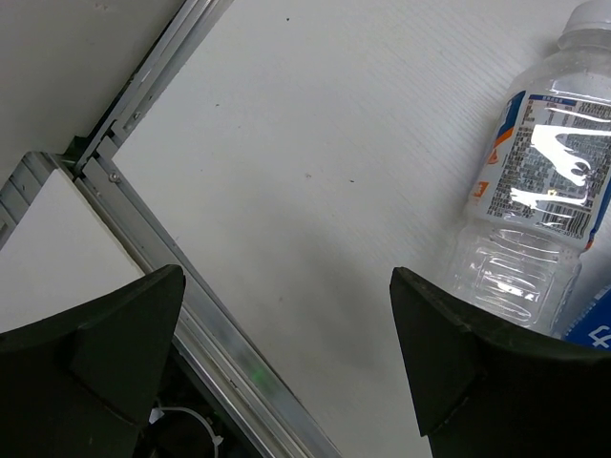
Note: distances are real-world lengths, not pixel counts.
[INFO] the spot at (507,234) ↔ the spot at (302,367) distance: 7.5 inches
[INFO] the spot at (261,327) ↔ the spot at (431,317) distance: 9.3 inches
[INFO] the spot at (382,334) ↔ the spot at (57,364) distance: 9.6 inches
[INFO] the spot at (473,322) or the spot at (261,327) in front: The spot at (473,322)
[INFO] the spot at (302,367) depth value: 12.2 inches
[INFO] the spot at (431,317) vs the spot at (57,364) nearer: The spot at (57,364)
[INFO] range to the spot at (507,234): 7.9 inches
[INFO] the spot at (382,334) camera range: 11.3 inches
